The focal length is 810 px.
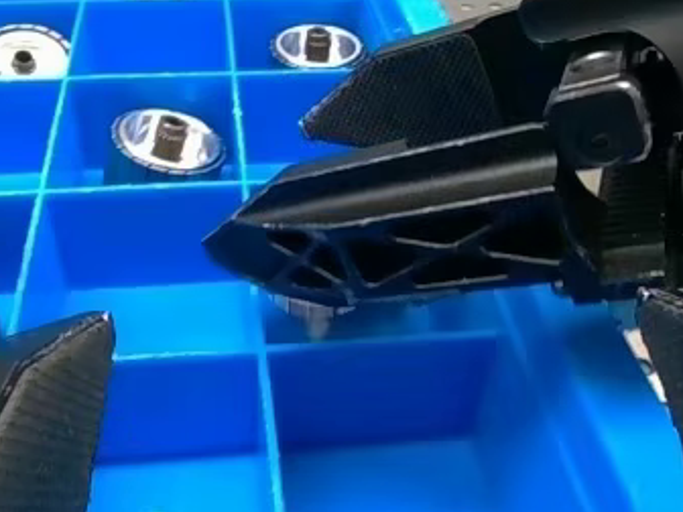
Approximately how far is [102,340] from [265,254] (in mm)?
62

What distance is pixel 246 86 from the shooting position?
0.239 metres

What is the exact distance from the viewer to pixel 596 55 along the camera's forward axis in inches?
4.84

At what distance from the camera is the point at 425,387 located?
17.3 cm

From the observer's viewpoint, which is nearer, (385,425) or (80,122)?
(385,425)

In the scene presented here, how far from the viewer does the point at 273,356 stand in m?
0.160

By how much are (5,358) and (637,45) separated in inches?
3.96

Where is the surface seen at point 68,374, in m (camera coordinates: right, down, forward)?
(-0.030, 0.013, 0.087)

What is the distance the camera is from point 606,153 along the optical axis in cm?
11.8

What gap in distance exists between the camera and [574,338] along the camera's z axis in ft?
0.487

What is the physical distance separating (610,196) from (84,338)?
85mm

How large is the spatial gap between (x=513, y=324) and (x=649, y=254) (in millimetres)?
42

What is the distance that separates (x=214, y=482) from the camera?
0.586 ft

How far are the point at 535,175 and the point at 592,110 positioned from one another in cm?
1.3

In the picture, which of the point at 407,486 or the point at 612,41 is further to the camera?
the point at 407,486

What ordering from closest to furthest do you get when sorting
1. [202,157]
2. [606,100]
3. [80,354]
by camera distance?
[80,354] < [606,100] < [202,157]

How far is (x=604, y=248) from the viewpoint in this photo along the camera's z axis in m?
0.127

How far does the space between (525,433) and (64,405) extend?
0.100 m

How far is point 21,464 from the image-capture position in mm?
73

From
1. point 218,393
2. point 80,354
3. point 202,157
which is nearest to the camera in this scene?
point 80,354

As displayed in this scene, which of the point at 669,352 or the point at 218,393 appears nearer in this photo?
the point at 669,352

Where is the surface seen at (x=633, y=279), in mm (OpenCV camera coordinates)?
(44, 3, 124)

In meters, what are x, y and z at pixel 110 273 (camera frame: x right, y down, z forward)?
(-0.060, 0.005, 0.209)
